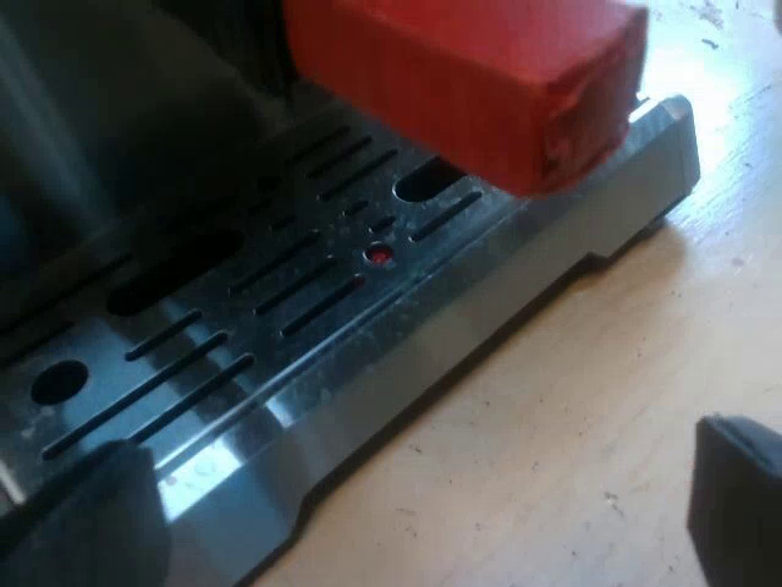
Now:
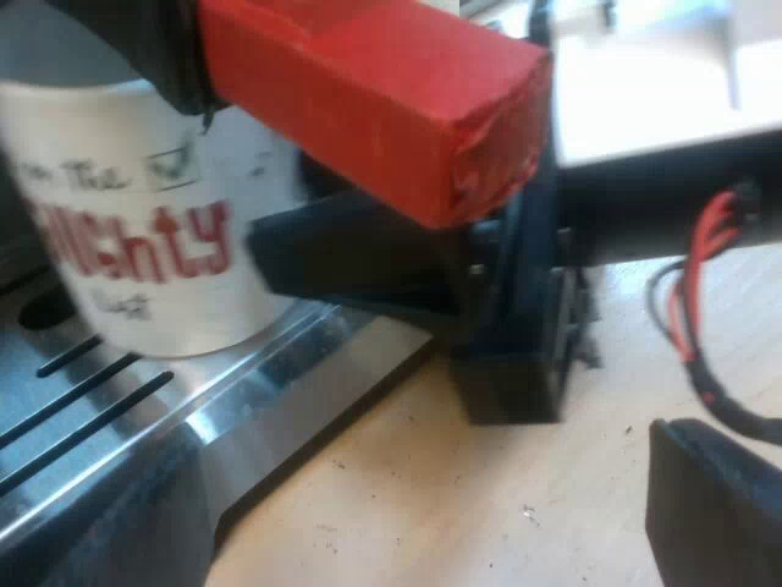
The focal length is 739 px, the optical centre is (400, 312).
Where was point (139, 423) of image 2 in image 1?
[221, 407]
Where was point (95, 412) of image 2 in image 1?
[180, 396]
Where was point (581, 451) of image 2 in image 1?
[667, 437]
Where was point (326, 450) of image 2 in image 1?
[403, 434]
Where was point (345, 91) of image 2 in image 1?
[428, 58]
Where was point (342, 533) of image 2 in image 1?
[421, 517]
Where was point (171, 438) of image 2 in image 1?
[251, 423]
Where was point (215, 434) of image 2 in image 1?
[294, 419]
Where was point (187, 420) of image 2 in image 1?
[267, 404]
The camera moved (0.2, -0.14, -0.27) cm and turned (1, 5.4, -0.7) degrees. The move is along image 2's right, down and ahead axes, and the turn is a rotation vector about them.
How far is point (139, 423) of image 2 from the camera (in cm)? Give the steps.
Match in image 1: (221, 407)
Lens distortion: small
Corrected for the turn = (221, 407) rotated by (-1, -5.4, 0.7) degrees = (143, 420)
Disparity in x = 143 − 139 = 4 px, too small to triangulate
Estimated depth ≈ 21.6 cm
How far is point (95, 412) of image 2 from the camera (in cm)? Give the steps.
Match in image 1: (180, 396)
Lens distortion: small
Corrected for the turn = (180, 396) rotated by (-1, -5.4, 0.7) degrees = (100, 409)
Disparity in x = 100 − 95 = 5 px, too small to triangulate
Estimated depth ≈ 22.0 cm
